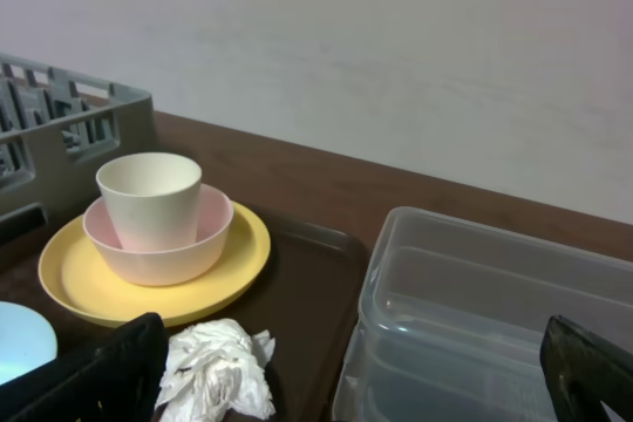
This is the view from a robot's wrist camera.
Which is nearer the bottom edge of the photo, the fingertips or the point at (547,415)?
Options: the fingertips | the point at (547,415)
the point at (547,415)
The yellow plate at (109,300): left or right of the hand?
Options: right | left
left
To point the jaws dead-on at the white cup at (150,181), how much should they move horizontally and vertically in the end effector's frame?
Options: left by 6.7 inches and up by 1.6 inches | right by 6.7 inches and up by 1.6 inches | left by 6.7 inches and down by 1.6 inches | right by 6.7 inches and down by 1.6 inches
left by 6.7 inches and down by 1.6 inches
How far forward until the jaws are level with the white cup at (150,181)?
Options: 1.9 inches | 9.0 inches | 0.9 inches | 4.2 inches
9.0 inches
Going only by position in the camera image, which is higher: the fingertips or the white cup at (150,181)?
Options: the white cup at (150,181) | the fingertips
the white cup at (150,181)
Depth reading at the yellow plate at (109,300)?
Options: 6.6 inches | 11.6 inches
11.6 inches
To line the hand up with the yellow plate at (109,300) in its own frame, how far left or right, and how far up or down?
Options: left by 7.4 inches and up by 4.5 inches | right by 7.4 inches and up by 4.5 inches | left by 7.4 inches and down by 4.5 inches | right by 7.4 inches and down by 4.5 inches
left by 7.4 inches and down by 4.5 inches
